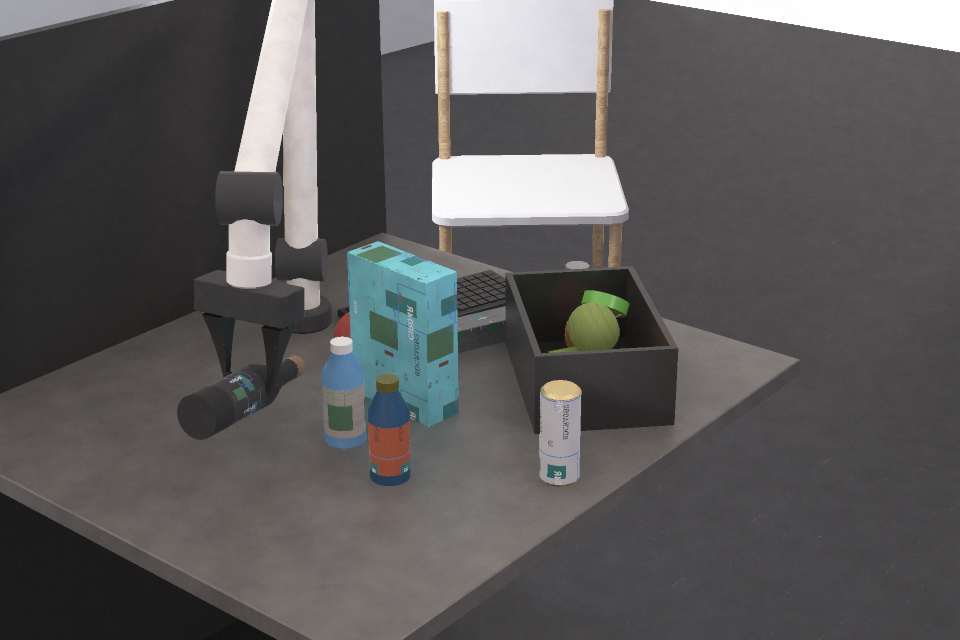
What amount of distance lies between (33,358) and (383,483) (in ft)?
2.07

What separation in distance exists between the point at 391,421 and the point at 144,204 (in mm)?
657

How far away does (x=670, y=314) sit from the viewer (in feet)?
13.45

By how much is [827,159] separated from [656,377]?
3237mm

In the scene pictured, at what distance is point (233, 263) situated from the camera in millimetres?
2010

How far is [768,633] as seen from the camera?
9.277 ft

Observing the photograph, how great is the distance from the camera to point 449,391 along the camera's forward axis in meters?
2.23

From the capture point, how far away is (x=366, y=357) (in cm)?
227.7

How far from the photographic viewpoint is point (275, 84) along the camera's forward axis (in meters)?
2.15

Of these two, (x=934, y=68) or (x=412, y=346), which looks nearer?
(x=412, y=346)

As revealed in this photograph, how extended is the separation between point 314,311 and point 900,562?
129.2 cm

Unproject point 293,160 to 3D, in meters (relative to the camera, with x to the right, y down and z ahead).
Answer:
(-0.290, -0.248, 2.444)

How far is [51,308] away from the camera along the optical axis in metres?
2.36

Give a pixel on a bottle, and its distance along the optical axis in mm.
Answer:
(233, 398), 2012 mm

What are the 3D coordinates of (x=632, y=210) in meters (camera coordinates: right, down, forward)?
(0.465, -0.334, 4.803)

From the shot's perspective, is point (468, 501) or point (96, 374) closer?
point (468, 501)

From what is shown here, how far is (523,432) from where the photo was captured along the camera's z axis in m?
2.21
